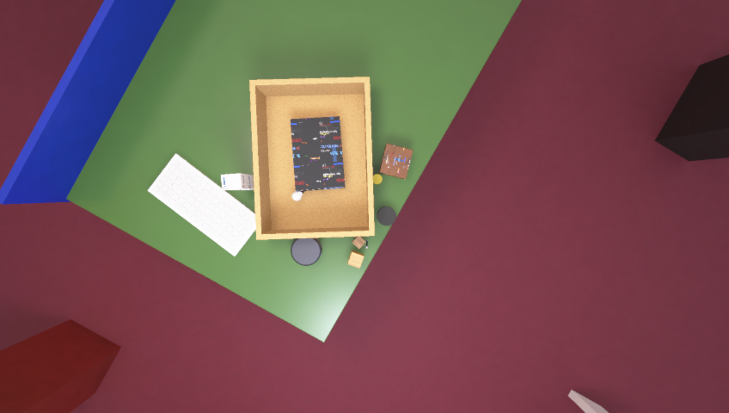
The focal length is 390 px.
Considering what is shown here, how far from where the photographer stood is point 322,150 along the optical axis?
107.2cm

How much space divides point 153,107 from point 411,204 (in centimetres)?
106.1

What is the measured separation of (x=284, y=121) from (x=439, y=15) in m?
0.53

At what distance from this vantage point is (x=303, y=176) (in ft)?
3.49

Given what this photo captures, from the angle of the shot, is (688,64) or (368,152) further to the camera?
(688,64)

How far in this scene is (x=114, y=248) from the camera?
1.73 metres

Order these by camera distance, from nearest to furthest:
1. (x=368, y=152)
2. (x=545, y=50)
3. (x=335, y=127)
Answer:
(x=368, y=152) < (x=335, y=127) < (x=545, y=50)

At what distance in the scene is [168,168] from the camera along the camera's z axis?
1.09 metres

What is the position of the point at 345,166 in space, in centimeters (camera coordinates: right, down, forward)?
(-5.5, -11.3, 111.2)

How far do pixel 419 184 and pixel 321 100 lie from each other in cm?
76.3

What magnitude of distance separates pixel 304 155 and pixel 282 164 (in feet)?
0.27

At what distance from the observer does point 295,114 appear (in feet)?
3.62

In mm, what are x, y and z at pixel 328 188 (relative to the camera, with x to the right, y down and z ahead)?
(-99, -49, 1090)

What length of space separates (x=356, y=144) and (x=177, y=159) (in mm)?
496

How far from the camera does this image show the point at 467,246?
1.76 m

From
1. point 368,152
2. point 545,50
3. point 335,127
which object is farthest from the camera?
point 545,50

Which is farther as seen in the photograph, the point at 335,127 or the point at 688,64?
the point at 688,64

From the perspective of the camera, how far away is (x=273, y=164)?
1.11m

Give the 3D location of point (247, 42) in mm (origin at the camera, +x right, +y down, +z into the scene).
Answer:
(-327, -456, 1096)

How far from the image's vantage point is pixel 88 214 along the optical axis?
1.72 meters

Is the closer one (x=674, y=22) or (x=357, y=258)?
(x=357, y=258)

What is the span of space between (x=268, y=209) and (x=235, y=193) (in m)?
0.11

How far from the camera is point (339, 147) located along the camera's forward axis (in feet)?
3.53
